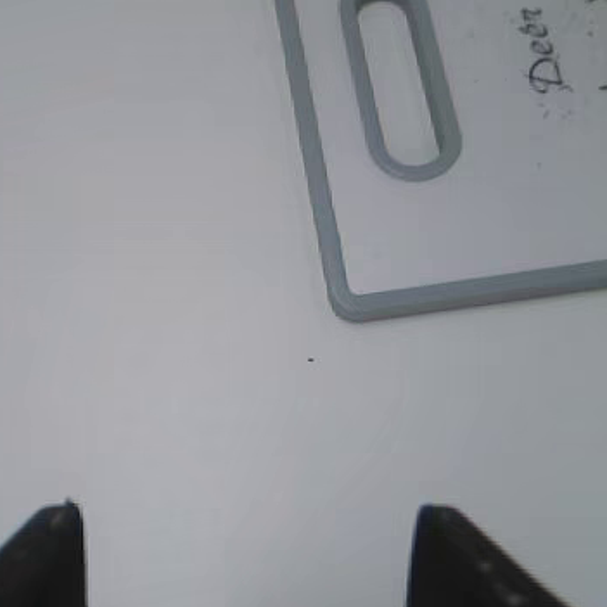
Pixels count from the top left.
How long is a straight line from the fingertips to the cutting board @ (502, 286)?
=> About 255 mm.
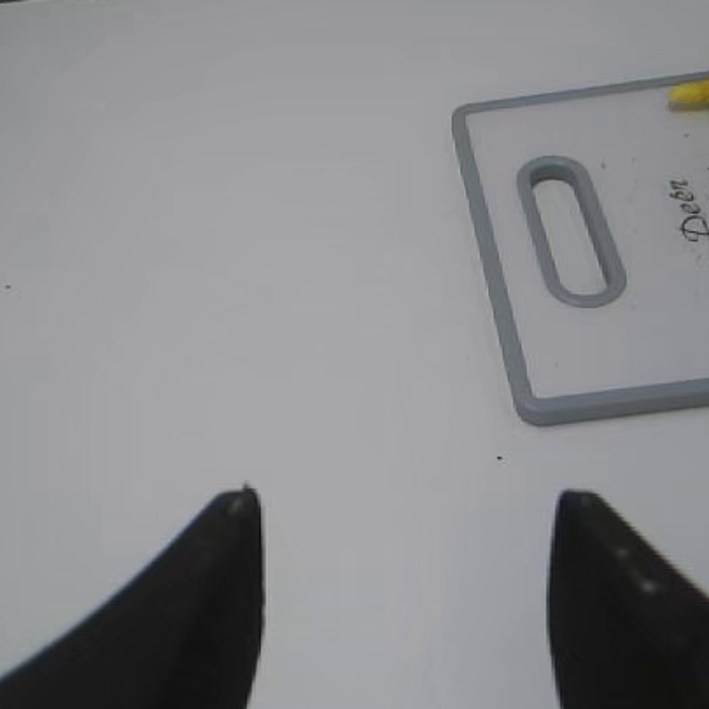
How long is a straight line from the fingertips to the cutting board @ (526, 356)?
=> About 294 mm.
